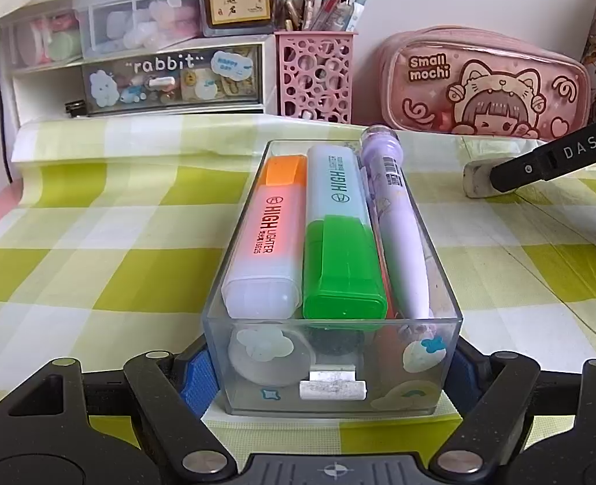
For the log: distance between the surface at <385, 177> and the surface at <99, 261>? No need to be exact. -> approx. 158 millimeters
distance camera the surface at <365, 259>
No need to be exact. -> approx. 123 millimeters
Need to know the nearer one: the surface at <270, 56> or the surface at <385, 177>. -> the surface at <385, 177>
Who is nearer to the camera, the surface at <115, 202> or the surface at <99, 261>? -> the surface at <99, 261>
Straight-line distance, the surface at <82, 381> to the surface at <365, 259>? No need to be exact. -> approx. 82 millimeters
What's the distance to the surface at <100, 339> from the camera position? No need to be exact. -> approx. 168 millimeters
How far off is the surface at <82, 381> from whoever took this picture? No need to be exact. -> approx. 87 millimeters
